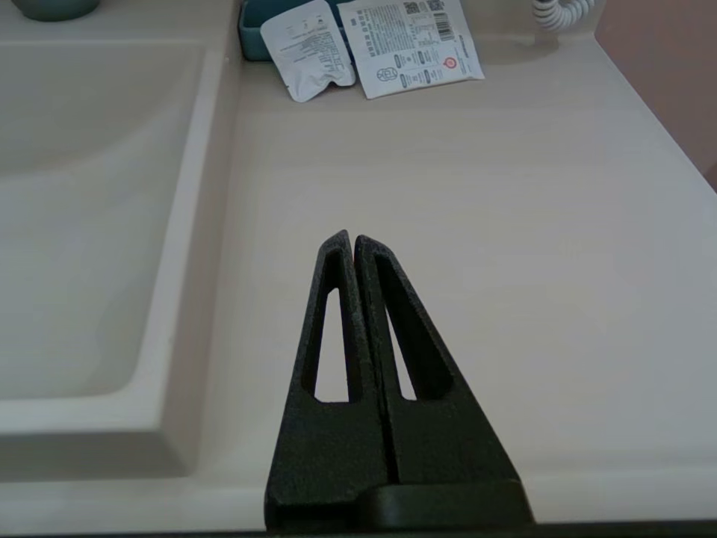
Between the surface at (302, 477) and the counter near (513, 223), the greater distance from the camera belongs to the counter near (513, 223).
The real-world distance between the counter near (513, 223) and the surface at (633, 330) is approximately 10.1 centimetres.
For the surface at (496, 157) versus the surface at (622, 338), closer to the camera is the surface at (622, 338).
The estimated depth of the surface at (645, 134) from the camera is 41.5 centimetres.
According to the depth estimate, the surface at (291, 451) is 7.1 centimetres from the camera.
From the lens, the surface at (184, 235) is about 26.4 centimetres away.
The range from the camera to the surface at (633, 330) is 29.6 centimetres.
